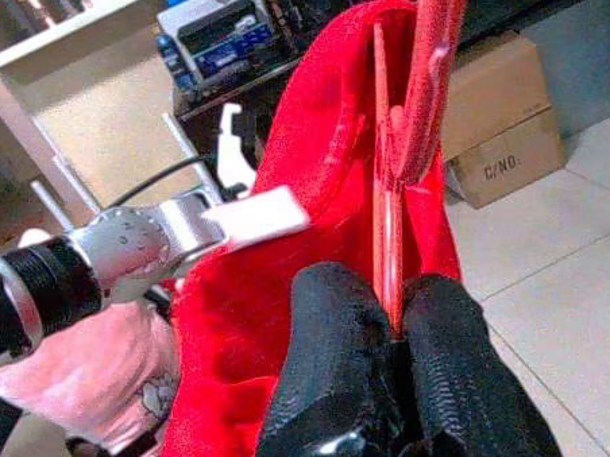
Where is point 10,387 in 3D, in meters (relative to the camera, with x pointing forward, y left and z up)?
(0.860, 0.451, -0.245)

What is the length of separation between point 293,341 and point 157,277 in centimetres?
33.7

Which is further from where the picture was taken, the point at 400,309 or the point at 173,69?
the point at 173,69

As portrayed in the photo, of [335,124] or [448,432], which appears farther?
[335,124]

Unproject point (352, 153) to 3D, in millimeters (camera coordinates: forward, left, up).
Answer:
(167, -15, 23)

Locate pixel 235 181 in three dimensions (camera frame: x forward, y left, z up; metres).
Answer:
(0.461, 0.057, 0.039)

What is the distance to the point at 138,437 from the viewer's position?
3.040 ft

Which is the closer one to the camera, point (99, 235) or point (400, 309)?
point (400, 309)

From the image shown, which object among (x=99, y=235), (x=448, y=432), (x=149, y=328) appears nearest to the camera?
(x=448, y=432)

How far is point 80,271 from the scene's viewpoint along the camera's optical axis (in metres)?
0.358

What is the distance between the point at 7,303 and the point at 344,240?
9.80 inches

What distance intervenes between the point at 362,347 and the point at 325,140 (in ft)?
0.376

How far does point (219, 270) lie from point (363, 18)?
0.089 meters

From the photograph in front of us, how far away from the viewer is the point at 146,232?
384mm

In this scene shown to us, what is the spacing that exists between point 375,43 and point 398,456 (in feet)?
0.417

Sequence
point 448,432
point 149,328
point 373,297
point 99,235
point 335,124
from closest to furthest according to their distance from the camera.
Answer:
point 448,432 < point 373,297 < point 335,124 < point 99,235 < point 149,328

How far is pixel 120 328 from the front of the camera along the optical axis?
93.5 cm

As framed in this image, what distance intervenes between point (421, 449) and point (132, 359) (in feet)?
3.104

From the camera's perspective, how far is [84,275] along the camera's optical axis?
359mm

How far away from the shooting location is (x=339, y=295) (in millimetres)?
80

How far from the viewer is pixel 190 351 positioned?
16.8 cm

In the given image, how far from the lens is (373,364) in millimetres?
65

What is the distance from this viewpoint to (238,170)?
45.9cm
